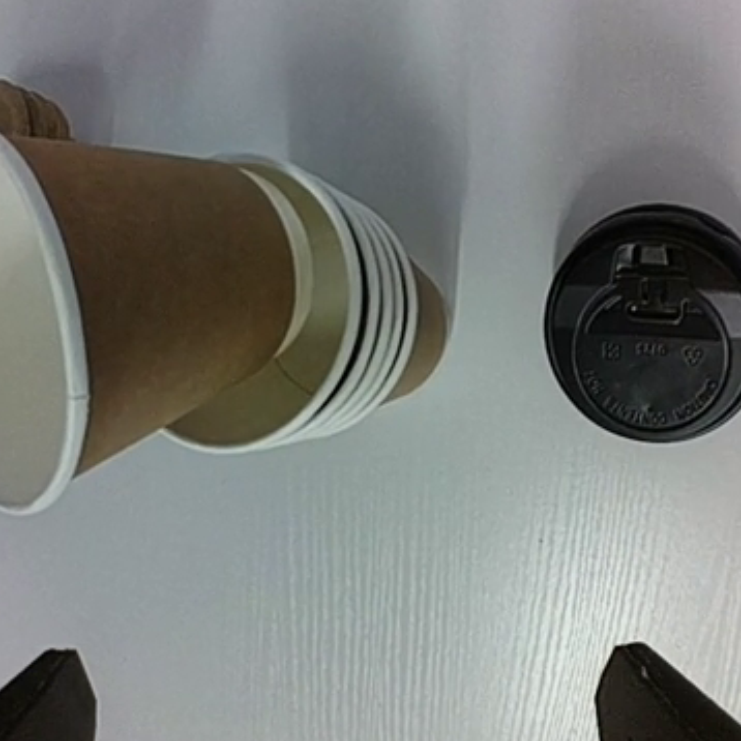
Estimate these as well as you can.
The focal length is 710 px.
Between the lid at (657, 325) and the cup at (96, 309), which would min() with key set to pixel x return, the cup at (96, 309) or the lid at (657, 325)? the cup
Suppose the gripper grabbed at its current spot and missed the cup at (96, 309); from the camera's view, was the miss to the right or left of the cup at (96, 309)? right
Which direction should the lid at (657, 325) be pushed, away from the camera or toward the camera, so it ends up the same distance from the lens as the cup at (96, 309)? toward the camera
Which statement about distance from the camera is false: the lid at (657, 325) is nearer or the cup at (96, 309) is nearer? the lid is nearer
